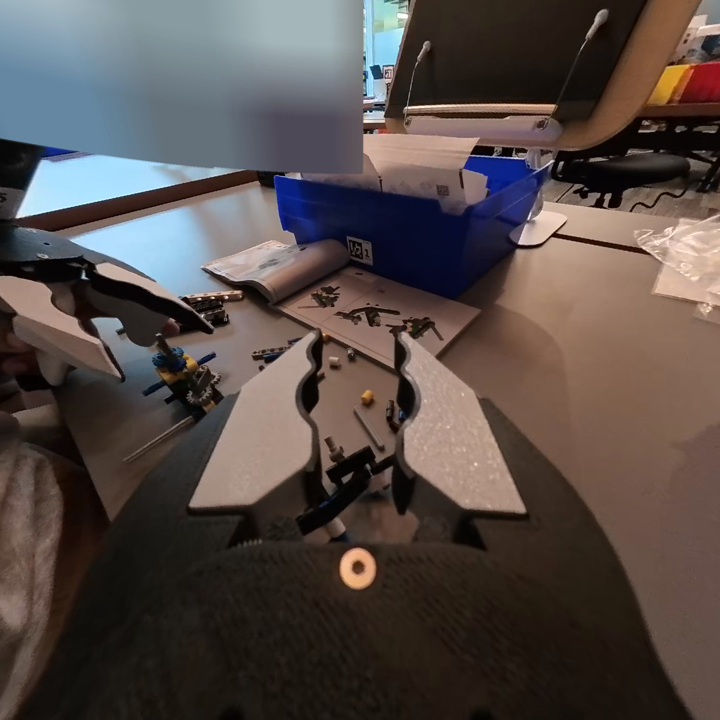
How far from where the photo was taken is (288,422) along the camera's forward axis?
3.27 inches

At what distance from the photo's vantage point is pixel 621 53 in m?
0.287

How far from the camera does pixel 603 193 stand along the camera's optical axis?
1.810m

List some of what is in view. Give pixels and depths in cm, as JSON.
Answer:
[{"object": "black sub-assembly", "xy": [348, 474], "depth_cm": 17.7}, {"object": "blue bin", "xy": [408, 229], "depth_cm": 30.7}]

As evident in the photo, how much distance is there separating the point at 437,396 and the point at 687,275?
43.1cm

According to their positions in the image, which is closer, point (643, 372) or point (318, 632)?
point (318, 632)

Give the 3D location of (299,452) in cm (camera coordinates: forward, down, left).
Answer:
(7.5, 2.3, 1.5)

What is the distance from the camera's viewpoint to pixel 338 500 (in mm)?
151

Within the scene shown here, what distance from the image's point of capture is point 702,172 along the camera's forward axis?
3.017 meters

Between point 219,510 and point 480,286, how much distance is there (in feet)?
1.171

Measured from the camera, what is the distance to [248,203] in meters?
0.685

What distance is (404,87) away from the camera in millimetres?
441

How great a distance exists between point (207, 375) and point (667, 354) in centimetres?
37.0

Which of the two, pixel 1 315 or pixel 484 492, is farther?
pixel 1 315

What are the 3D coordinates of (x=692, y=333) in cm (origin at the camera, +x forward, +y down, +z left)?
(26.8, -2.4, -29.5)

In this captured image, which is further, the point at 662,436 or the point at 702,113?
the point at 702,113

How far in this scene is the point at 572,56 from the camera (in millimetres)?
308

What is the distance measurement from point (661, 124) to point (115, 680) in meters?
2.596
